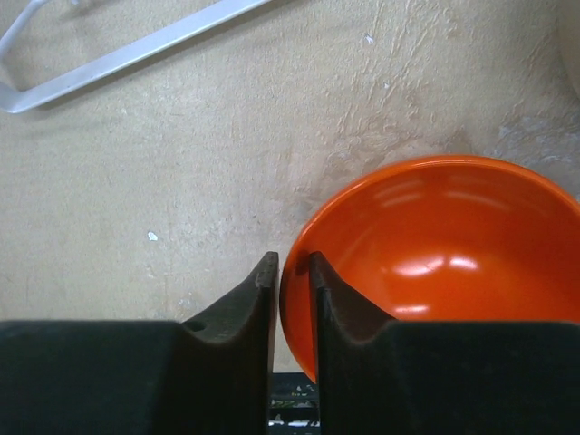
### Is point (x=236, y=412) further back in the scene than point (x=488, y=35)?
no

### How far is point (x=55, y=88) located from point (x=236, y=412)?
roughly 6.8 inches

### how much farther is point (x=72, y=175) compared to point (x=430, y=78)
Something like 1.4 inches.

